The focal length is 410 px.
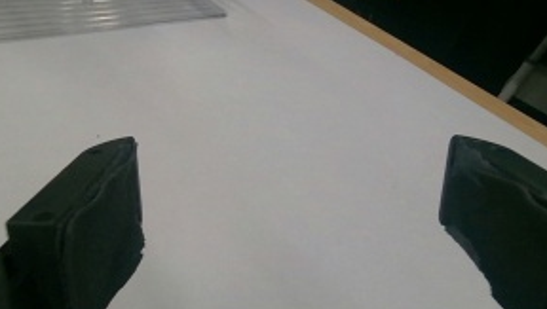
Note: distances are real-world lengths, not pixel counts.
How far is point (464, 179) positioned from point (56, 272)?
8.0cm

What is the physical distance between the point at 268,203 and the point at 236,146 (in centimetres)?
4.8

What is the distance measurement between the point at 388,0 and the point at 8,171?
184.5 centimetres

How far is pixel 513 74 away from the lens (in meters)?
1.45

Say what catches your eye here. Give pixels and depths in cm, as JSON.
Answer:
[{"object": "tray", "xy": [44, 12], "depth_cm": 31.4}]

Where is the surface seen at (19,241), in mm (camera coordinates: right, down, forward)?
(-38, 13, 61)

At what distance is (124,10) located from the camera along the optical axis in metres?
0.35

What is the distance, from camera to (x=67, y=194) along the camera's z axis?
0.224 feet

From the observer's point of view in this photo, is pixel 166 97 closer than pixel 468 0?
Yes

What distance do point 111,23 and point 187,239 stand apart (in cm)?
21.7

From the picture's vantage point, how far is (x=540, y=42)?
1.38 m

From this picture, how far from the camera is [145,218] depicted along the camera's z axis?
0.665ft

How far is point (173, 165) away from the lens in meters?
0.23

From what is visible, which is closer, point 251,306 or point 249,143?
point 251,306

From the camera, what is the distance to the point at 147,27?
34.4 cm

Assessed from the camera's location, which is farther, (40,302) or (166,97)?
(166,97)

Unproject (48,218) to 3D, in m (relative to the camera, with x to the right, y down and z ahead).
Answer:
(-0.035, 0.010, 0.063)

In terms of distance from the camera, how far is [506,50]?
4.774 feet
